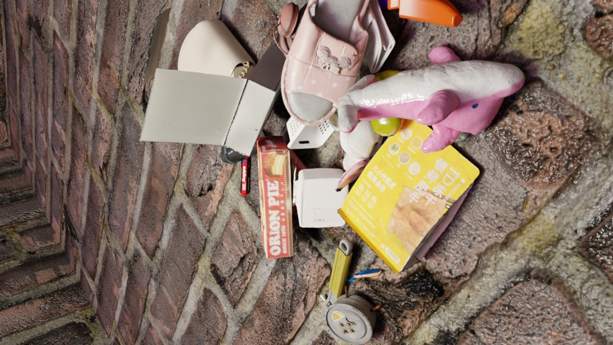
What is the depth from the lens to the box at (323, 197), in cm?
108.8
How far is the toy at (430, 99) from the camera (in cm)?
78.8
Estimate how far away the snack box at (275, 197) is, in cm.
113.1
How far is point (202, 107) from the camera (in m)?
0.926
